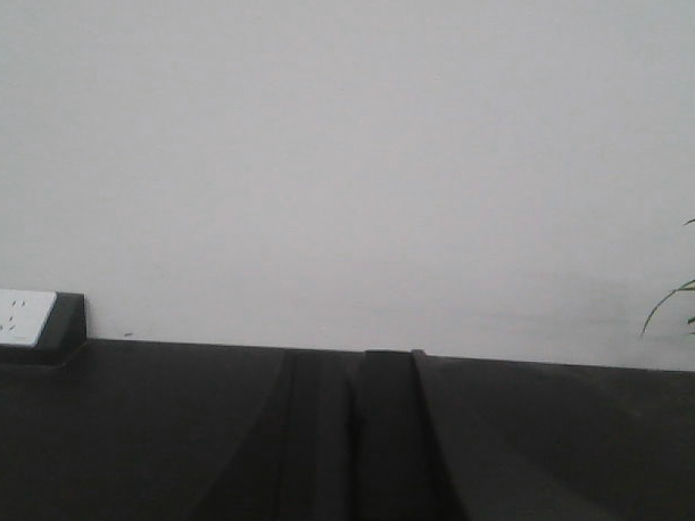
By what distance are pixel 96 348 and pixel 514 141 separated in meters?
0.66

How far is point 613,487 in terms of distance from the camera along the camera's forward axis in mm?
599

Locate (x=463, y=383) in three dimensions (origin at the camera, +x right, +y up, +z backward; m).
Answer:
(0.162, -0.173, -0.793)

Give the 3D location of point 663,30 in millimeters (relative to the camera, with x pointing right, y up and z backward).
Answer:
(429, 314, -757)

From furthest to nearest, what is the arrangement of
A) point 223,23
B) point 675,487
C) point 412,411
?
1. point 223,23
2. point 675,487
3. point 412,411

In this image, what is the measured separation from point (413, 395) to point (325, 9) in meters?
0.72

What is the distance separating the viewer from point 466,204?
810mm

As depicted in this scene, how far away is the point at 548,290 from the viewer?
2.815ft

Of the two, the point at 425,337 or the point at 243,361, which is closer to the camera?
the point at 243,361

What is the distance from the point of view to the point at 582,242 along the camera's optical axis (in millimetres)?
838

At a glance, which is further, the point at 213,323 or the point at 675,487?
the point at 213,323

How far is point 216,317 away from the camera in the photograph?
2.740 ft

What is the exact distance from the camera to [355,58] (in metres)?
0.75

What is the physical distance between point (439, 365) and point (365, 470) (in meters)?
0.79

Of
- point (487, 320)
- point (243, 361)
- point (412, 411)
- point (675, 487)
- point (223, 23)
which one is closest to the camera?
point (412, 411)

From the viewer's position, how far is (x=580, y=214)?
82.4 cm

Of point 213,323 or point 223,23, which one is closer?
point 223,23

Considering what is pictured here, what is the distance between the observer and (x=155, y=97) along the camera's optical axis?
743 mm

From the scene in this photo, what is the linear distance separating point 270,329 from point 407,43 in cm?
45.1

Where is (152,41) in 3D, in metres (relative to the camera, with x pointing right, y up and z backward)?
(-0.251, 0.283, -0.724)

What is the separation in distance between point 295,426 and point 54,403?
26.13 inches

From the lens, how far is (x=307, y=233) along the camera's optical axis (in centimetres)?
80.7

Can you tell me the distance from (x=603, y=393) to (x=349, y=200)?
45.0 centimetres
